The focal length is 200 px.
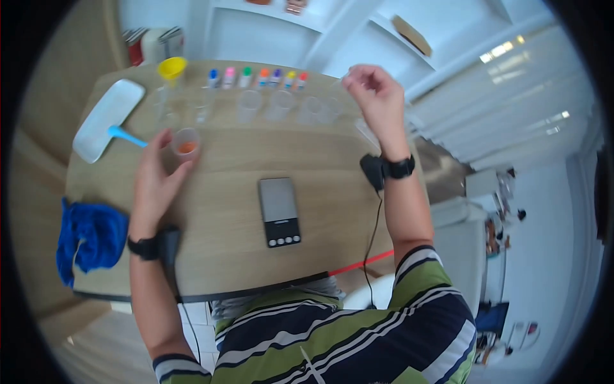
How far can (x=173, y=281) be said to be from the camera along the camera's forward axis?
10.70 inches

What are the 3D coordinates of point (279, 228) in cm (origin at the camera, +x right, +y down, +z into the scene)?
(-5.8, 6.8, 38.7)

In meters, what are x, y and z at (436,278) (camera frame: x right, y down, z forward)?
(0.213, 0.139, 0.255)

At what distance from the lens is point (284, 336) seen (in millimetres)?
263

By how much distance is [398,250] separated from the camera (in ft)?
1.273

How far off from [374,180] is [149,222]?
37.9cm

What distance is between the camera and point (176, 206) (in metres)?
0.268

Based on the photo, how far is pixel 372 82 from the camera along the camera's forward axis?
0.291m

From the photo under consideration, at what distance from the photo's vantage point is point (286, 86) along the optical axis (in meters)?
0.458

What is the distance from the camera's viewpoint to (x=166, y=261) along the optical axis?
0.837 ft

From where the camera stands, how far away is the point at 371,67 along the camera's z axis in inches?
9.72

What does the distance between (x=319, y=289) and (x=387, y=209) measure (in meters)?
0.280

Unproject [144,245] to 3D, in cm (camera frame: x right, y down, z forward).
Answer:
(-25.2, 7.7, 21.5)

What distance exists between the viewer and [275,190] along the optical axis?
1.318 ft
